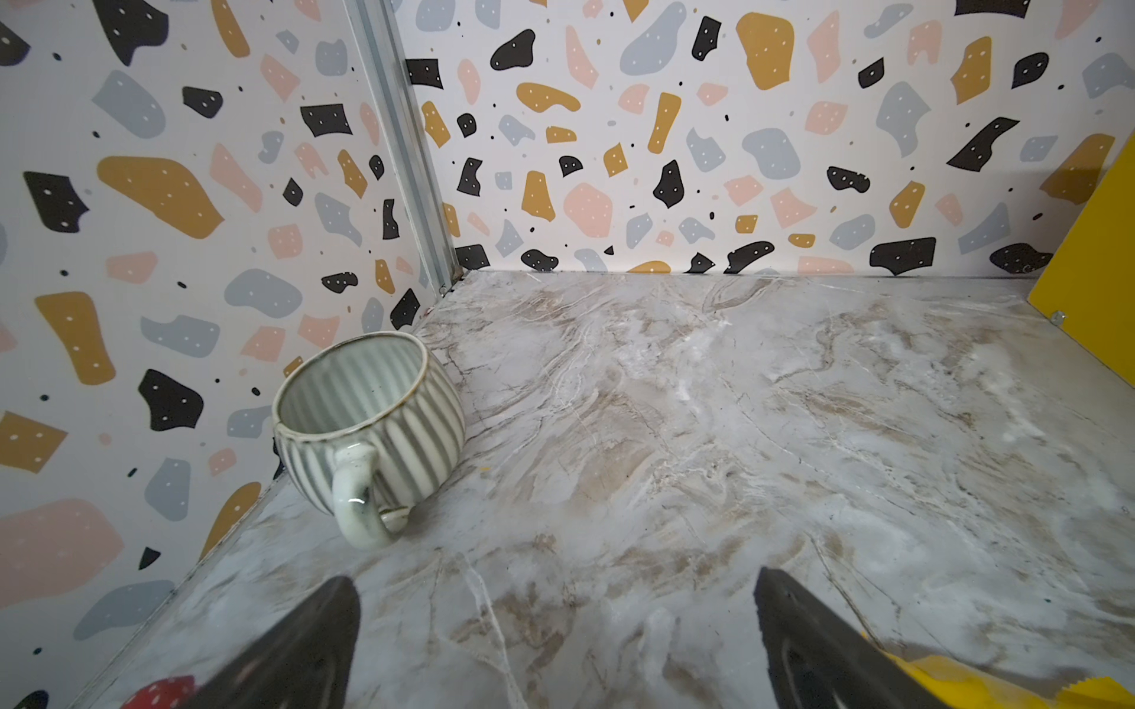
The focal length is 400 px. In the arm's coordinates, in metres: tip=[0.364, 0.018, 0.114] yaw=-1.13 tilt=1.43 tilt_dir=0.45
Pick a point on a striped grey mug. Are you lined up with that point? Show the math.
Striped grey mug: at (368, 423)
Where the gripper would land if lowered straight down: below the image
Offset right in the image: about -0.094 m
Offset up in the image: about 0.099 m
Image right, in the arm's axes = (cos(yaw), sin(yaw)) = (cos(-1.13), sin(-1.13)) = (0.427, -0.904)
Image up, in the arm's axes = (-sin(yaw), cos(yaw)) = (0.904, 0.427)
Move = offset right * image right + offset up * image up = -0.094 * (0.427, -0.904) + 0.099 * (0.904, 0.427) = (0.049, 0.127) m
Target = tip + move = (0.364, 0.018) + (0.049, 0.127) = (0.413, 0.145) m
Distance to move = sqrt(0.049^2 + 0.127^2) = 0.136 m
Lined up (within 0.02 m)? 0.136 >= 0.02, so no
